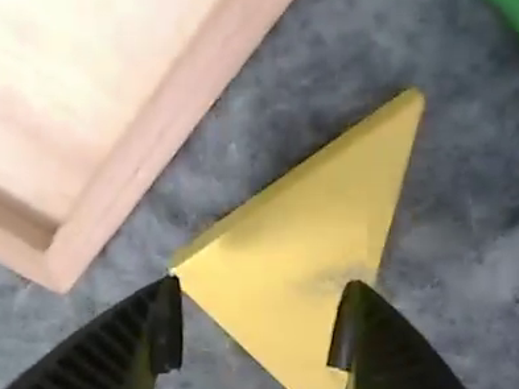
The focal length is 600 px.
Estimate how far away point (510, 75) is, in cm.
12.4
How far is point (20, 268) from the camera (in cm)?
14.3
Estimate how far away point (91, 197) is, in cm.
13.4
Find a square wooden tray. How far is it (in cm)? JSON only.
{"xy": [9, 92], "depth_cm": 13.0}
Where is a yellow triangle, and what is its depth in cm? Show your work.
Position in the image: (274, 264)
Opposite edges: (225, 218), (379, 260)
Apparent span = sqrt((379 - 225)**2 + (260 - 218)**2) = 160 px
True span ~ 3.7 cm
Depth = focal length * true span / apparent span = 600 * 3.7 / 160 = 13.9 cm
